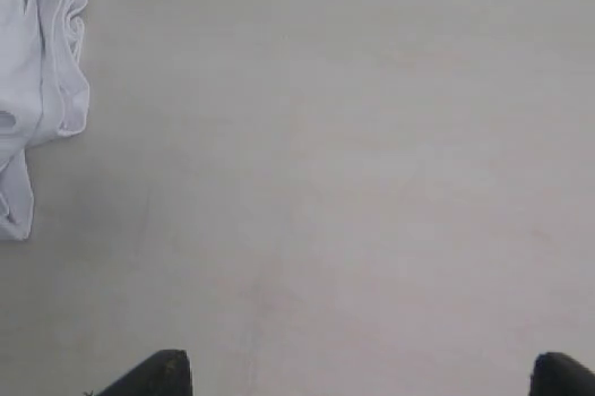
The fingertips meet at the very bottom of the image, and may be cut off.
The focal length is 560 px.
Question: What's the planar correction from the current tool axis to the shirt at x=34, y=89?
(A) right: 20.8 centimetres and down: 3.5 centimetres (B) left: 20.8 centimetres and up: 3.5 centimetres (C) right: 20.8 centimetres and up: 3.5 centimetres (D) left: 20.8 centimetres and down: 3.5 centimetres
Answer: (B) left: 20.8 centimetres and up: 3.5 centimetres

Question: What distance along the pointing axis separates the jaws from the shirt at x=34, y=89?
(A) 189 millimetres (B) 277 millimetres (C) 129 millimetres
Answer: (B) 277 millimetres

